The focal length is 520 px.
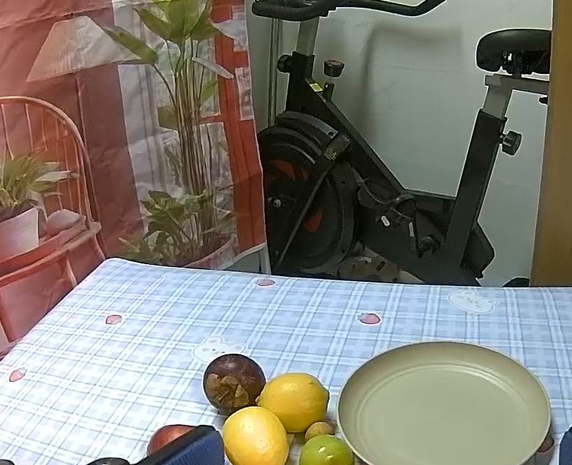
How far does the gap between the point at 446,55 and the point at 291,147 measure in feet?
1.64

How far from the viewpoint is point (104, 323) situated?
0.69 meters

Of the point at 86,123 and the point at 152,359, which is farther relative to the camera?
the point at 86,123

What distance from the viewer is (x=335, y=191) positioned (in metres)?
1.42

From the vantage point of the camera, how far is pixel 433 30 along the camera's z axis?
1359 mm

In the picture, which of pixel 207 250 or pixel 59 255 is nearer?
pixel 59 255

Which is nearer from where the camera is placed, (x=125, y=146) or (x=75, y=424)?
(x=75, y=424)

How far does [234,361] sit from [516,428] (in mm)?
268

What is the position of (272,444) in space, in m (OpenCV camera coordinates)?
(-0.015, 0.169, 0.402)

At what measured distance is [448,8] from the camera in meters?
1.30

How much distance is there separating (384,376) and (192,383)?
207mm

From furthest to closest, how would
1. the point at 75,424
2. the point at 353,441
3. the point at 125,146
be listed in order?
the point at 125,146
the point at 75,424
the point at 353,441

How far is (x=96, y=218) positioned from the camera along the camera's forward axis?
3.800ft

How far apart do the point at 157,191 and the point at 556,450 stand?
107.3 cm

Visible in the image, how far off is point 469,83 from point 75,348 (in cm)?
117.9

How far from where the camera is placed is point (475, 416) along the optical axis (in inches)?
17.32

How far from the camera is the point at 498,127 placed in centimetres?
104.5

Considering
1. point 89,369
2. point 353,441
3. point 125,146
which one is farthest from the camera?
point 125,146

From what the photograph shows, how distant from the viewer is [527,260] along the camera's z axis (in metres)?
1.38

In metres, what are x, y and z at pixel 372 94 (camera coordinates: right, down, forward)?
(0.254, -0.428, 1.576)

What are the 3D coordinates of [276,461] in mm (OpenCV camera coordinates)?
(-12, 183, 398)

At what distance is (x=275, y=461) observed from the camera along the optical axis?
398mm

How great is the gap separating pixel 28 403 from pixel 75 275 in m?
0.64
